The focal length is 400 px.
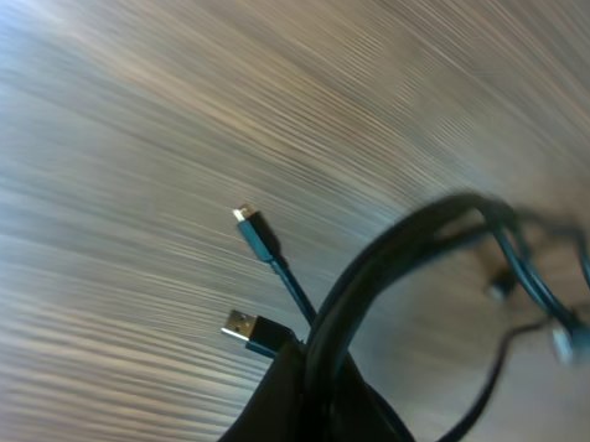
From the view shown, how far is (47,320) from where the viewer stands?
0.710 ft

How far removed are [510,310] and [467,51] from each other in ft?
0.708

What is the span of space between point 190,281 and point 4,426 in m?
0.128

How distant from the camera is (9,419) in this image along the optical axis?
0.227 meters

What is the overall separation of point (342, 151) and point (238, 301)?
4.35 inches

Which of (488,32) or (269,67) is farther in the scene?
(488,32)

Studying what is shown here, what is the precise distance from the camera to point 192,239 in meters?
0.227

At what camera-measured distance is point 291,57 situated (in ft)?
0.695

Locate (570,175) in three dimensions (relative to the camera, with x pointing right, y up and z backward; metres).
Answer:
(0.219, 0.036, -0.305)

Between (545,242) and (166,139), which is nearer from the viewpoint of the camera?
(166,139)

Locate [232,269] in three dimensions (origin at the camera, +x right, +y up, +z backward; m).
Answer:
(-0.037, -0.029, -0.240)

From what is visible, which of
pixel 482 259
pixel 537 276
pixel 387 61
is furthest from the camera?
pixel 537 276

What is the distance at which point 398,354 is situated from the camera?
30.5cm

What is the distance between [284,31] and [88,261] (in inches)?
6.16

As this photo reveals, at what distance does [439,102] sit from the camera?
0.248 m

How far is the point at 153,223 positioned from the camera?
0.713 ft

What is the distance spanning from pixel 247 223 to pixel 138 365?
0.350ft

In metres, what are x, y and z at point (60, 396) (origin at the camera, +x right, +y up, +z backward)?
(-0.132, -0.100, -0.232)

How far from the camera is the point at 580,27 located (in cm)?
26.4

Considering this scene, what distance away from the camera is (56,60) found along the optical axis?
0.181 m

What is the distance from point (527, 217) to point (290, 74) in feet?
0.714

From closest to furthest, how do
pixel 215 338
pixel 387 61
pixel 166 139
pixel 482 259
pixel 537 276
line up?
pixel 166 139, pixel 387 61, pixel 215 338, pixel 482 259, pixel 537 276

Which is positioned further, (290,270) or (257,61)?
(290,270)
